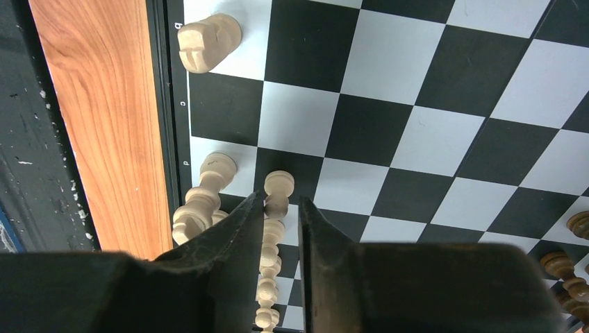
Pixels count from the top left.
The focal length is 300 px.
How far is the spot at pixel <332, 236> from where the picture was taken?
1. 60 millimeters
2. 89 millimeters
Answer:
2
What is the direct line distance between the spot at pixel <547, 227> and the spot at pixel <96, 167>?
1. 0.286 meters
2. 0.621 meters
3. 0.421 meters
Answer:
1
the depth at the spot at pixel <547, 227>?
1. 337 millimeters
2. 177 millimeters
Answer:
2
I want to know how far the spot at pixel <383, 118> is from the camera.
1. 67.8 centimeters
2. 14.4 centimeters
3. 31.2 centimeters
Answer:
2
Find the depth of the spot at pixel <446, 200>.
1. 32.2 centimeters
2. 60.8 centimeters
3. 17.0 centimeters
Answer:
3
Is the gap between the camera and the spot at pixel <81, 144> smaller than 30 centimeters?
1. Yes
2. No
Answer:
1
